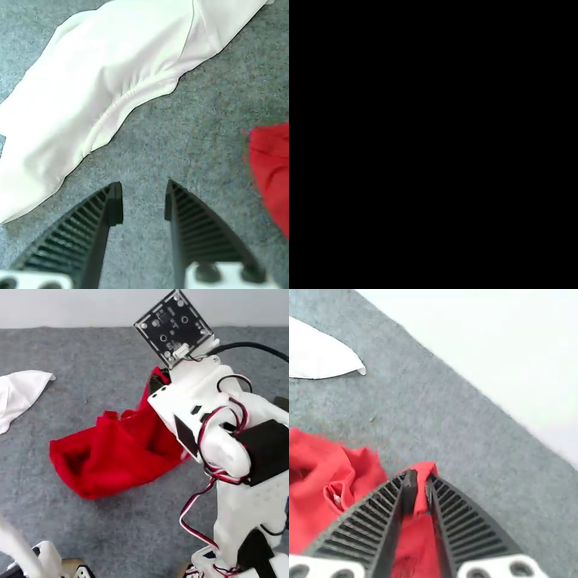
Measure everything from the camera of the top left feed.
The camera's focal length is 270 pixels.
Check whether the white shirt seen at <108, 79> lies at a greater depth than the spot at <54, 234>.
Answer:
yep
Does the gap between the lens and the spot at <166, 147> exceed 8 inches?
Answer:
yep
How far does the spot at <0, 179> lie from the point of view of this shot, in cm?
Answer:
Approximately 28 centimetres.
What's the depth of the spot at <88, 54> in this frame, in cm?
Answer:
Roughly 28 centimetres.
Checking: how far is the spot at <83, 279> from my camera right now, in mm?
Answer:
Its depth is about 77 millimetres.
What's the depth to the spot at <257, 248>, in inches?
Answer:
The depth is 11 inches.
